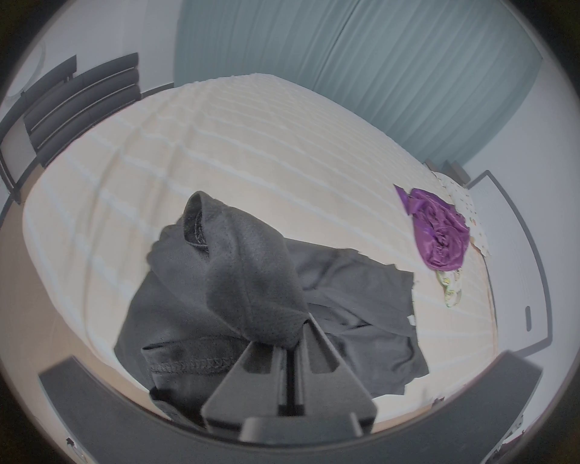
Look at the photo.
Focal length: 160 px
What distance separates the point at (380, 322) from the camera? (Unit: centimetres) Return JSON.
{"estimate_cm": 17.9}

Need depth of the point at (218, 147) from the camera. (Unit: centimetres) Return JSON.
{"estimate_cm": 26.2}

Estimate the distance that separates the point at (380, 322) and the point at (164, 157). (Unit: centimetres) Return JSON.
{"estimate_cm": 42.6}

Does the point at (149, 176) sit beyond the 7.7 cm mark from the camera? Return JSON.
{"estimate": true}

